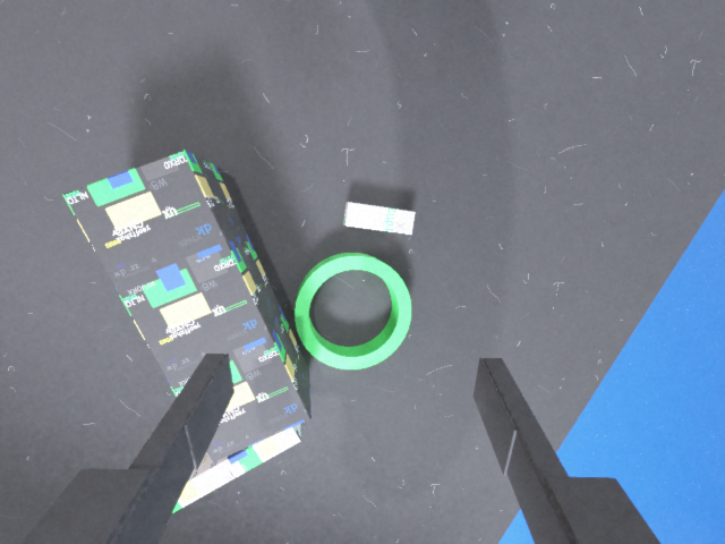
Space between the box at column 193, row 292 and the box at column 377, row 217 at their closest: 7.7 centimeters
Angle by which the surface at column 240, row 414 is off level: 0°
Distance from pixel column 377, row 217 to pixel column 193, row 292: 15.0 centimeters
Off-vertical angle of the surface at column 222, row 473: 90°
